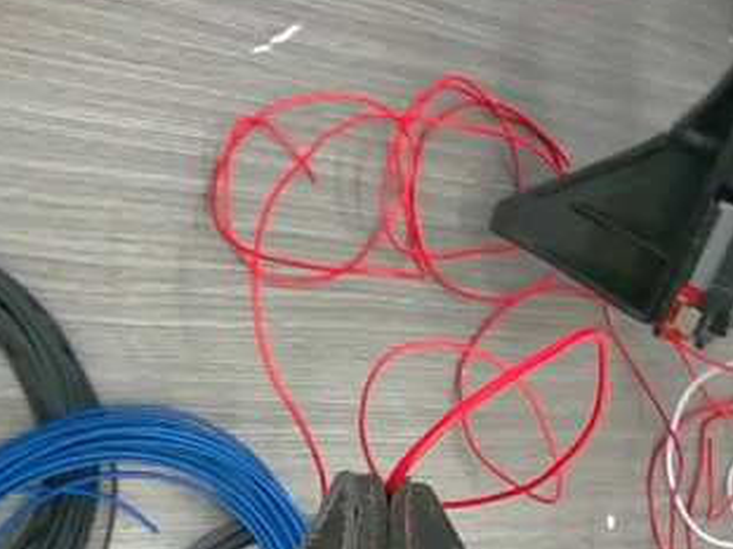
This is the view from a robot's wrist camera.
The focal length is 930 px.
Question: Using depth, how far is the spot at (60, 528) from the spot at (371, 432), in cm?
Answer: I'd say 11.8 cm.

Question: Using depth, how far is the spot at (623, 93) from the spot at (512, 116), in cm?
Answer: I'd say 6.9 cm.

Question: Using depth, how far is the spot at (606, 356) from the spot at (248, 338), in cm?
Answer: I'd say 16.4 cm.

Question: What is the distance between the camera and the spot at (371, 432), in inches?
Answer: Somewhere near 13.5 in.

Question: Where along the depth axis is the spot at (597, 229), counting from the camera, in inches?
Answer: Roughly 13.2 in from the viewpoint.

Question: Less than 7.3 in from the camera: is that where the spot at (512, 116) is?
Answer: no

